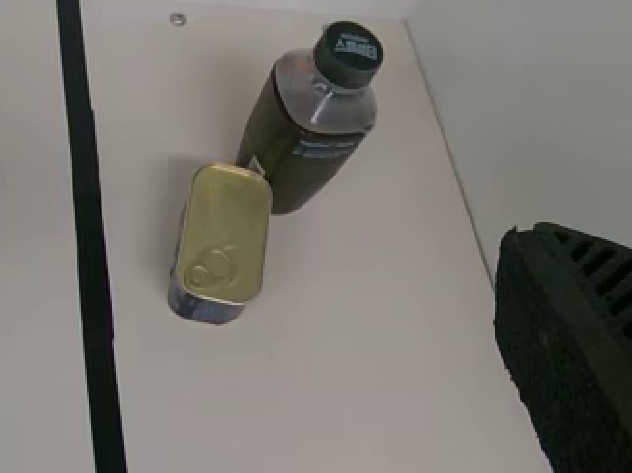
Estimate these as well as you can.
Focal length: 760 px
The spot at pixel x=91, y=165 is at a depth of 53.9 cm.
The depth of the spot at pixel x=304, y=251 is 57.1 cm.
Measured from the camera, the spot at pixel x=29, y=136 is 53.2 cm away.
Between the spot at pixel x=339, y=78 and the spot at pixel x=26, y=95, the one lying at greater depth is the spot at pixel x=26, y=95.
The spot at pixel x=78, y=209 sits 52.0 cm from the camera.
